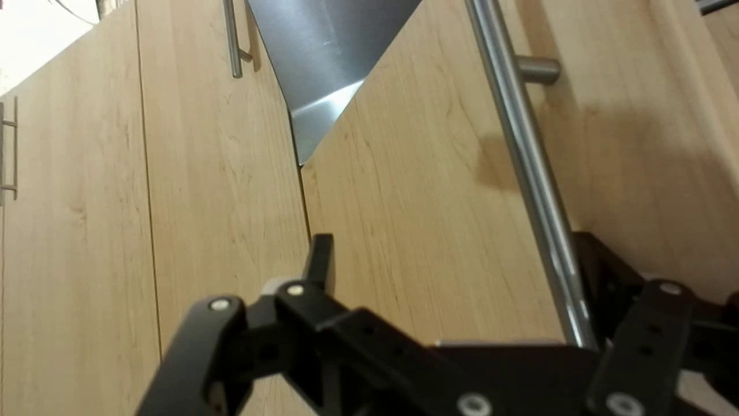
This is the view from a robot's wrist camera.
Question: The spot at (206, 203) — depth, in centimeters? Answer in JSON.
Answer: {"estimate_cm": 54.5}

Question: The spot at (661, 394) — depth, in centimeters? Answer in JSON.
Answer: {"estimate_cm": 7.1}

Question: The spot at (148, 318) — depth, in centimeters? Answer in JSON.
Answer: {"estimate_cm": 56.6}

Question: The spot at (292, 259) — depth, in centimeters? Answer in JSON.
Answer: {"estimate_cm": 47.0}

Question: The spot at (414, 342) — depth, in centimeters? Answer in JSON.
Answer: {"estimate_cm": 8.7}

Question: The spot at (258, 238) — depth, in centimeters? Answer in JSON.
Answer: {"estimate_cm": 49.6}

